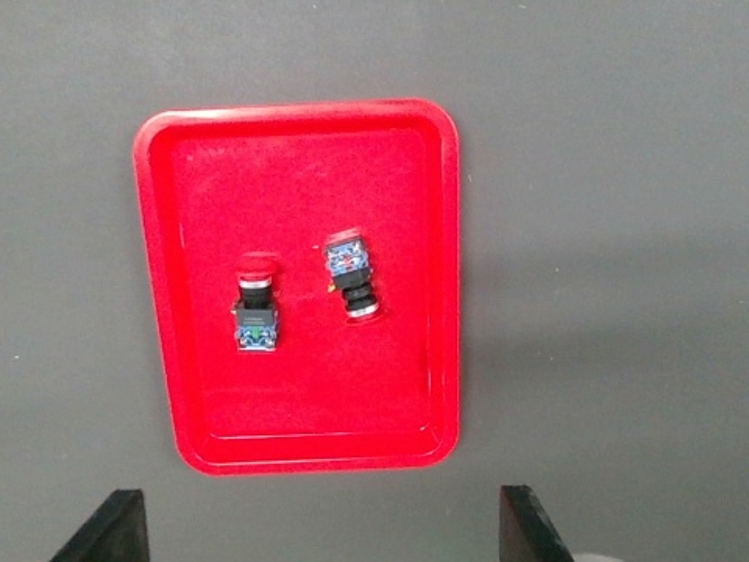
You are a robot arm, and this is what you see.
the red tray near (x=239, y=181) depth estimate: 519 mm.
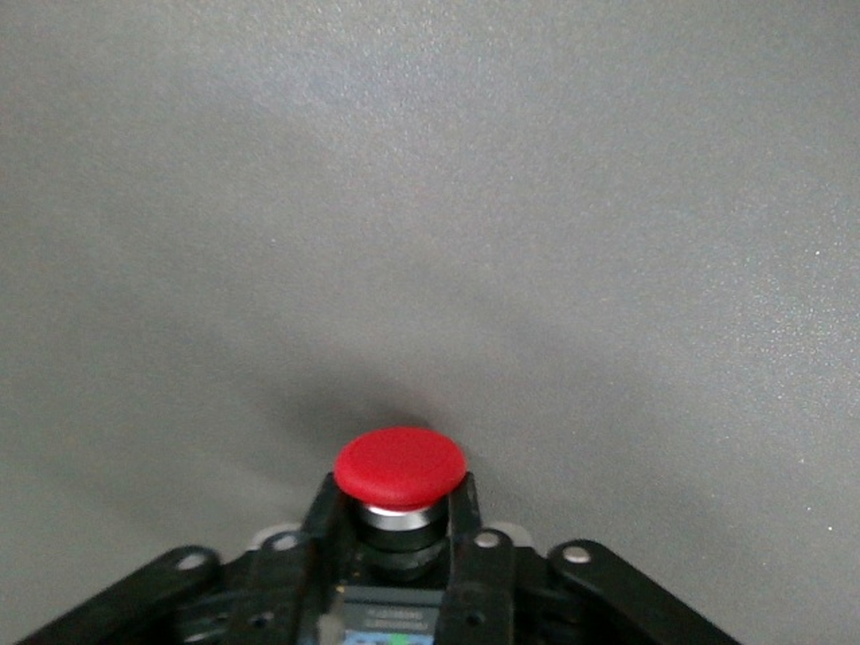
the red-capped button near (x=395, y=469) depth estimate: 148 mm.
